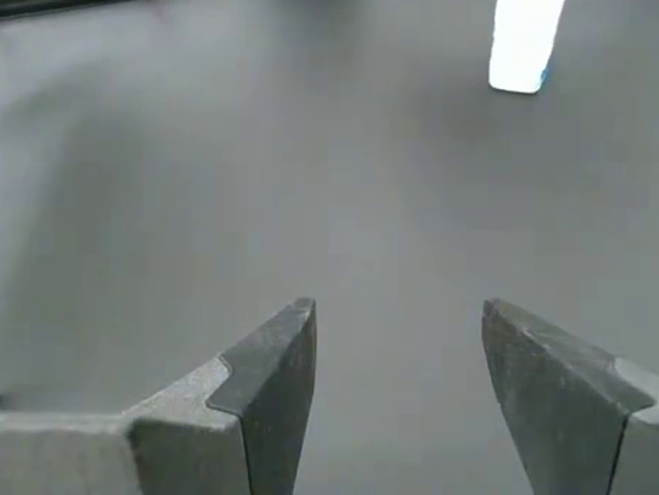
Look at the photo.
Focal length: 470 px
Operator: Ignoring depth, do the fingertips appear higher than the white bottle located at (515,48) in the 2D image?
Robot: no
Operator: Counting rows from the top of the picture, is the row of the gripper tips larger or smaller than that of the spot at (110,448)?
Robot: smaller
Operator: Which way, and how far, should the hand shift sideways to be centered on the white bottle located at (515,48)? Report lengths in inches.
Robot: 3.6 in to the right
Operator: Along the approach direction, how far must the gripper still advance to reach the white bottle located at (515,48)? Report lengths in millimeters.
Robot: roughly 226 mm
